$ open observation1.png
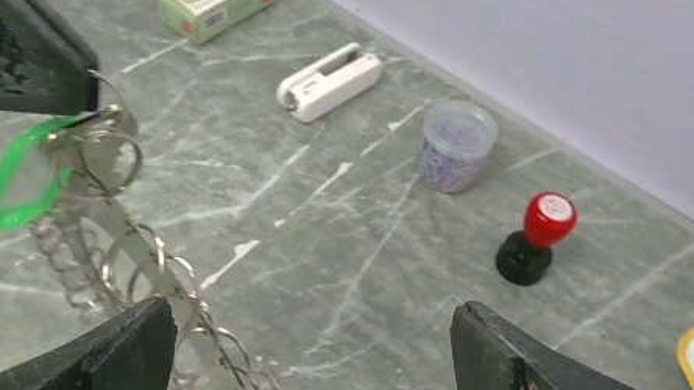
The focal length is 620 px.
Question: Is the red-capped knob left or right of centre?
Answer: Right.

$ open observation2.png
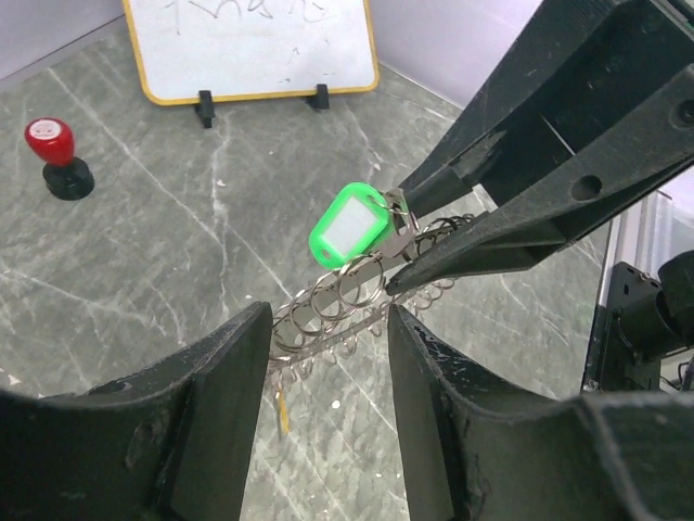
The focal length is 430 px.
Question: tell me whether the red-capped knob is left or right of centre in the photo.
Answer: Left.

